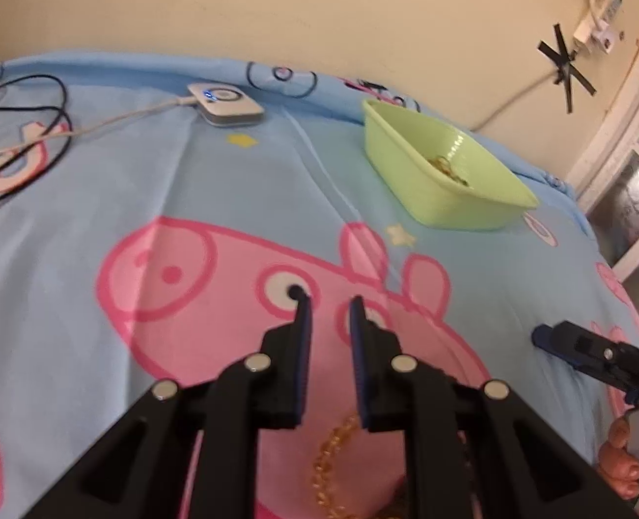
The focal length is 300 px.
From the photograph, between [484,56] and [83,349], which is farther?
[484,56]

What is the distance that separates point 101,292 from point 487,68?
51.8 centimetres

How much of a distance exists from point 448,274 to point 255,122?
224mm

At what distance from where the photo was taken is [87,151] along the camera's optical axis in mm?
174

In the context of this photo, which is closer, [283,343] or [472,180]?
[283,343]

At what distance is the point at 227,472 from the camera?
4.7 centimetres

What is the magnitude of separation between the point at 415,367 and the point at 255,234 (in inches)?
5.07

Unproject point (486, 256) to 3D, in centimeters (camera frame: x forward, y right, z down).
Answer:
(24.8, 15.3, 0.0)

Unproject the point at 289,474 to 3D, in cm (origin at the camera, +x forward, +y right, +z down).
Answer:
(10.0, -1.3, 8.8)

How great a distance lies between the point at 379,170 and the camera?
27.9 cm

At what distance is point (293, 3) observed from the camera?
0.25m

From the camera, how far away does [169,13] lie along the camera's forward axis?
0.749ft

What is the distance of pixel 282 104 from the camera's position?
1.021ft

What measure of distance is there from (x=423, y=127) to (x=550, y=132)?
368mm

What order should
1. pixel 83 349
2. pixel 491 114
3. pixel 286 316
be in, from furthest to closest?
pixel 491 114, pixel 286 316, pixel 83 349

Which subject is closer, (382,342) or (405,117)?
(382,342)

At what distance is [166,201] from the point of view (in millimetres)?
172

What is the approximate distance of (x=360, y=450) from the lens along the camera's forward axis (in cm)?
11.5

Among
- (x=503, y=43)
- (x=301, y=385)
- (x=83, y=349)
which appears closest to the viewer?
(x=301, y=385)

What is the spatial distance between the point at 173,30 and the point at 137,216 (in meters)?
0.26

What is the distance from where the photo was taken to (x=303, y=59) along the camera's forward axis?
31.1 centimetres

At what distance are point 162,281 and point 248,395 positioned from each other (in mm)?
95

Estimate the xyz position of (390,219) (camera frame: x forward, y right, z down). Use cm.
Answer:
(23.3, 5.6, -3.1)
